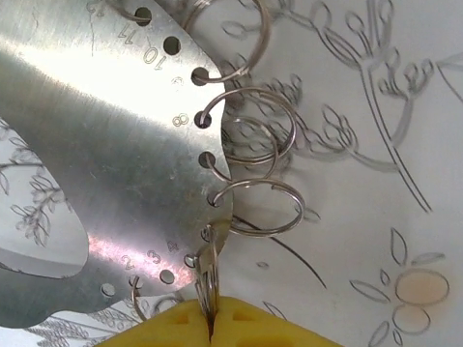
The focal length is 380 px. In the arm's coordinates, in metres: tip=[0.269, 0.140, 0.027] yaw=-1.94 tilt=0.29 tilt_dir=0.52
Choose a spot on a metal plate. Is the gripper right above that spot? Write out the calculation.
Metal plate: at (1, 15)
Going straight down, the gripper lands at: (222, 281)
Error right in the picture ~ -0.055 m
Error up in the picture ~ 0.073 m
Picture right, in the arm's axes = (cos(yaw), sin(yaw)) = (cos(-1.94), sin(-1.94)) = (-0.361, -0.933)
Picture up, in the arm's axes = (-sin(yaw), cos(yaw)) = (0.933, -0.361)
Move = error right * picture right + error up * picture up = -0.055 * (-0.361, -0.933) + 0.073 * (0.933, -0.361) = (0.088, 0.025) m
New position = tip + move = (0.269, 0.140) + (0.088, 0.025) = (0.357, 0.165) m
Distance to move = sqrt(0.088**2 + 0.025**2) = 0.091 m
Lined up (within 0.02 m)? 0.091 >= 0.02, so no
